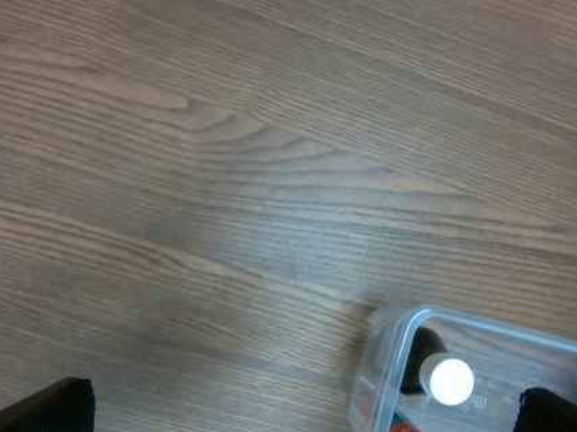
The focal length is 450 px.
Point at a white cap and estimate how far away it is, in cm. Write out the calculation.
Position in the image: (446, 375)
Edges: (424, 362), (469, 395)
Span in pixels = √((469 − 424)² + (395 − 362)²) = 56 px
Physical span ≈ 3.5 cm
Distance from the camera = focal length × physical span ÷ span in pixels = 450 × 3.5 ÷ 56 = 28.1 cm
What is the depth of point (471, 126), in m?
0.412
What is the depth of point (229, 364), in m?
0.370
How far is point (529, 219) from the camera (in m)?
0.421
